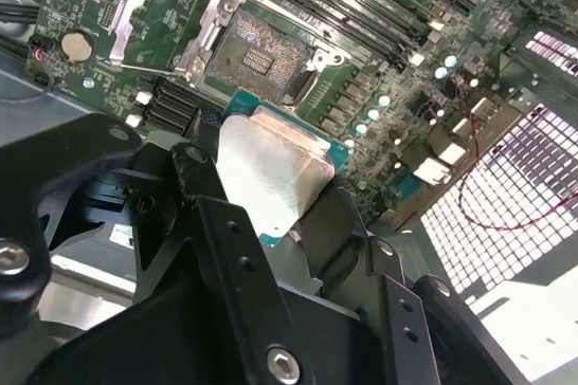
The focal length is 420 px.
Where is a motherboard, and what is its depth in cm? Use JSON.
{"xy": [380, 36], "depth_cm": 27.8}
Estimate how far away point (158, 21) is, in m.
0.278
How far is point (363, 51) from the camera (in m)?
0.285
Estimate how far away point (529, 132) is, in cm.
26.3
